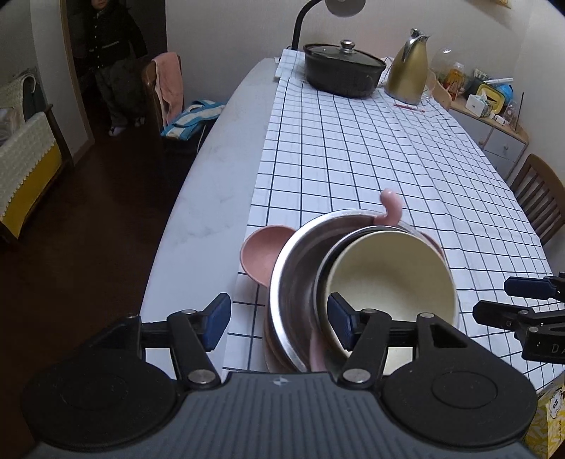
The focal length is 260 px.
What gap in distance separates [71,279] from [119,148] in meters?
1.14

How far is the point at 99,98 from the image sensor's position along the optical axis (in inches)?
92.40

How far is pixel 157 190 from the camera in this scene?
4.593 feet

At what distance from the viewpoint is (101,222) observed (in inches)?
48.21

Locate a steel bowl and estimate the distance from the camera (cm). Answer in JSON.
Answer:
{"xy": [295, 272], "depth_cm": 23.4}

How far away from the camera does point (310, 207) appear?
15.39 inches

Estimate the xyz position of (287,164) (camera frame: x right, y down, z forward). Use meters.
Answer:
(0.014, -0.125, 0.455)

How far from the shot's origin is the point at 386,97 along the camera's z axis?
77.0cm

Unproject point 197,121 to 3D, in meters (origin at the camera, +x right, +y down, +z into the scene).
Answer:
(-0.341, -0.470, 0.986)

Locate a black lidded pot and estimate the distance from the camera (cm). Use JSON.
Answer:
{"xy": [342, 73], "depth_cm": 63.9}

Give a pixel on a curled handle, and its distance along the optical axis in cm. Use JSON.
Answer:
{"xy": [392, 209], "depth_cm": 21.9}

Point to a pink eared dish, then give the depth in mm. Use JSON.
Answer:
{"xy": [259, 255], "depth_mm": 272}

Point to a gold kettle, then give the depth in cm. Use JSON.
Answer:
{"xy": [405, 71], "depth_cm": 69.3}

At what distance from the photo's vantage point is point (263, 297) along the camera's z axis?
0.29 metres

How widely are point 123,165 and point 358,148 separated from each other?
5.363 ft

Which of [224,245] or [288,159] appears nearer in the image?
[224,245]

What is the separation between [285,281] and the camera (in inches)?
8.80

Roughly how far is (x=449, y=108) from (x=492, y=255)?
0.78m

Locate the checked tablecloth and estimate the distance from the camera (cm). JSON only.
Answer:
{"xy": [371, 155], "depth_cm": 50.4}

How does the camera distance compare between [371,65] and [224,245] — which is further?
[371,65]

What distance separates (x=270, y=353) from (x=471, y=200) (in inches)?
20.30

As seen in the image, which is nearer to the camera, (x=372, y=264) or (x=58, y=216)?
(x=372, y=264)

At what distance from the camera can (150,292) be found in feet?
0.93
